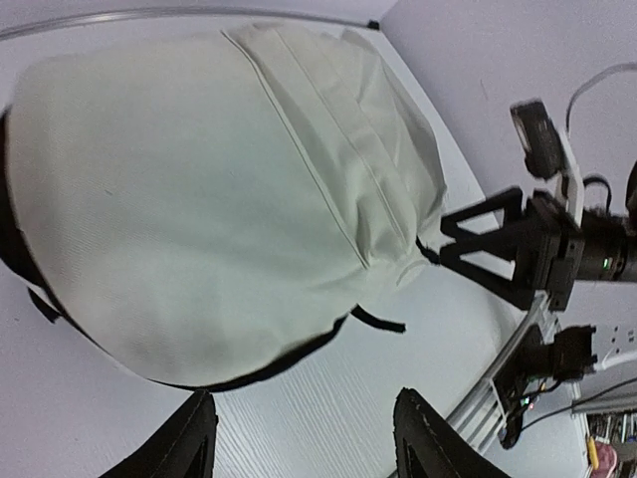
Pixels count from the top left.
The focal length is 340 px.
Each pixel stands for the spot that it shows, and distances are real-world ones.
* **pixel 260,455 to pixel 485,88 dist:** 73.3 cm
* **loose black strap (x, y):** 377,322
